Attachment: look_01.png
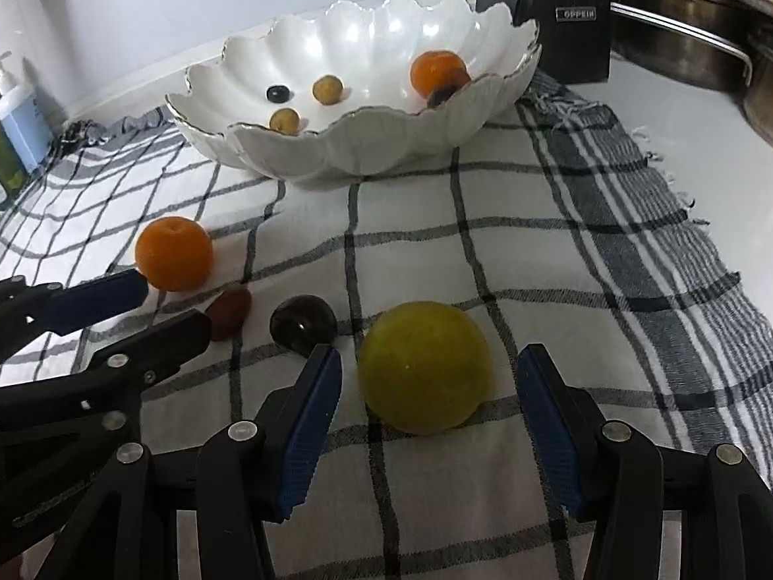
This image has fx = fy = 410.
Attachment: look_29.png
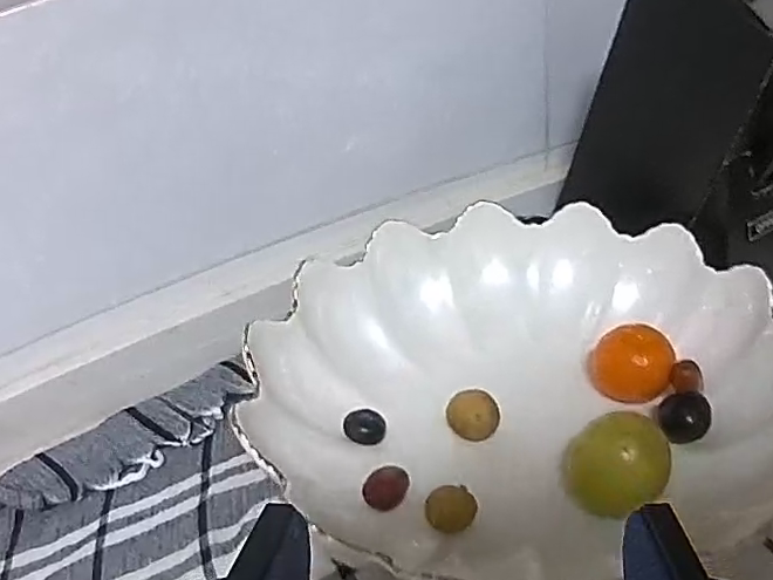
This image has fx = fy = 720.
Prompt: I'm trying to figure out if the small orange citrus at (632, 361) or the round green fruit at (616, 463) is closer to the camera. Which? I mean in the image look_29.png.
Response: the round green fruit

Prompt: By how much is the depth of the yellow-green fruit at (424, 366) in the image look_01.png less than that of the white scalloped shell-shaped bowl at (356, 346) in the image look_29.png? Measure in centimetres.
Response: 28.3 centimetres

